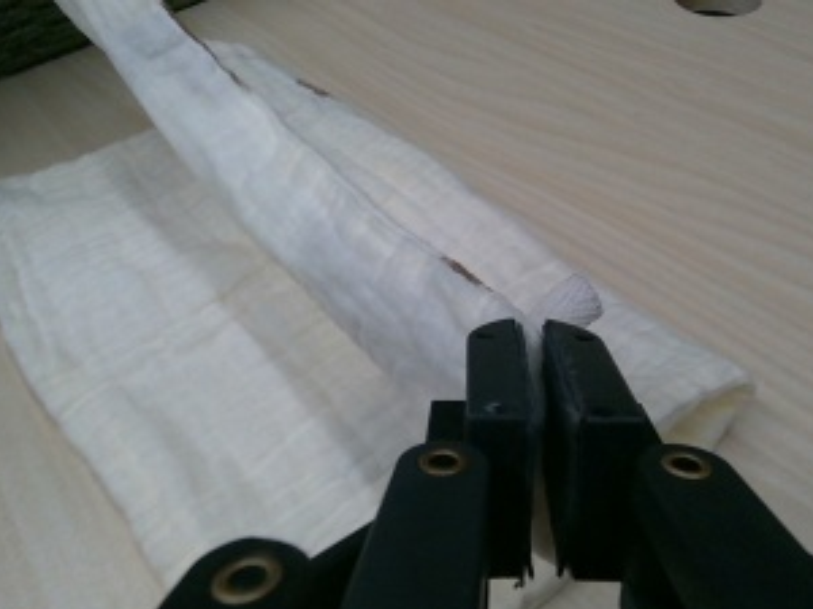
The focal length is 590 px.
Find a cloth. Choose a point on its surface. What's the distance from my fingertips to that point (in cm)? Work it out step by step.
Where the fingertips would meet: at (517, 359), depth ≈ 11.2 cm
Cloth: at (245, 272), depth ≈ 22.7 cm
Ahead = object depth - fingertip depth = 22.7 - 11.2 = 11.5 cm
Right of the fingertips ≈ -9.6 cm
Down from the fingertips ≈ -2.7 cm
Straight-line distance = √(ahead² + right² + down²) = √(11.5² + (-9.6)² + (-2.7)²) = 15.2 cm
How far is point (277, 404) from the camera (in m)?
0.189
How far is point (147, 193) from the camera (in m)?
0.263
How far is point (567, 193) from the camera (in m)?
0.242
